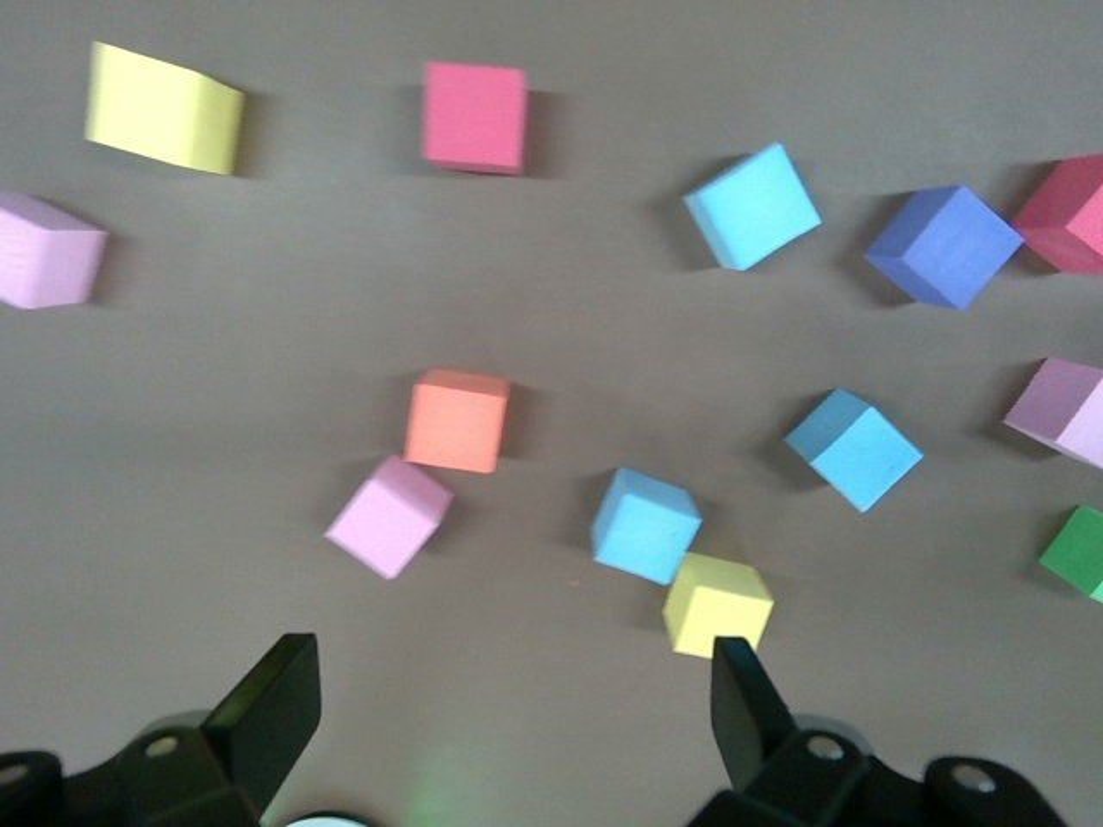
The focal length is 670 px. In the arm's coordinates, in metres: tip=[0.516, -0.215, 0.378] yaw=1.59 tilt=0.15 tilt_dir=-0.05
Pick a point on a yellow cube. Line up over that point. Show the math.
Yellow cube: pixel (716, 603)
Where the gripper would land: (548, 387)
Error right in the image ≈ 0.130 m
Error up in the image ≈ -0.165 m
Image right, in the arm's axes = (cos(yaw), sin(yaw)) = (cos(1.59), sin(1.59)) = (-0.019, 1.000)
Image up, in the arm's axes = (-sin(yaw), cos(yaw)) = (-1.000, -0.019)
Move = error right × image right + error up × image up = 0.130 × (-0.019, 1.000) + (-0.165) × (-1.000, -0.019) = (0.163, 0.133) m
New position = tip + move = (0.516, -0.215) + (0.163, 0.133) = (0.679, -0.082) m
Distance to move = √(0.163² + 0.133²) = 0.210 m
Lined up before the move (within 0.02 m)? 0.210 ≥ 0.02, so no
